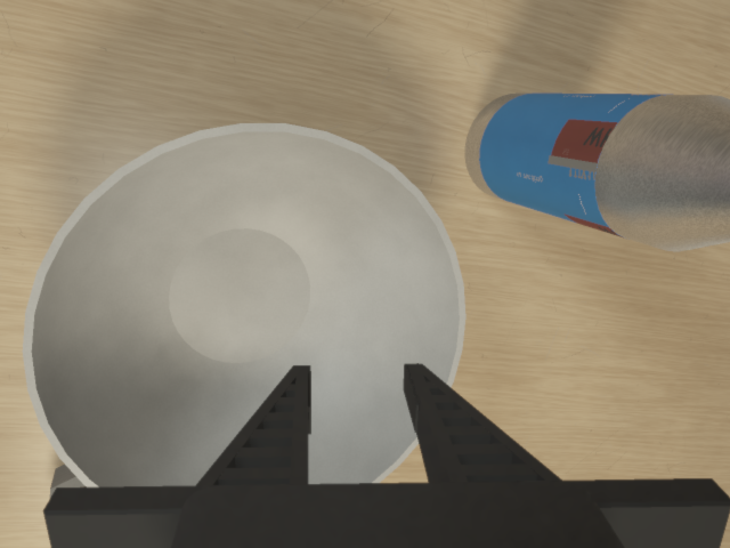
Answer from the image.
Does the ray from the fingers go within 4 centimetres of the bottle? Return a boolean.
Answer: false
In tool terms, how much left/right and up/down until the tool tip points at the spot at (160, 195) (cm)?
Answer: The sideways and vertical offset from the gripper's axis to the spot at (160, 195) is 7.6 centimetres to the left and 1.8 centimetres up.
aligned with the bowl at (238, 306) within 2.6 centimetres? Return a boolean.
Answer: false
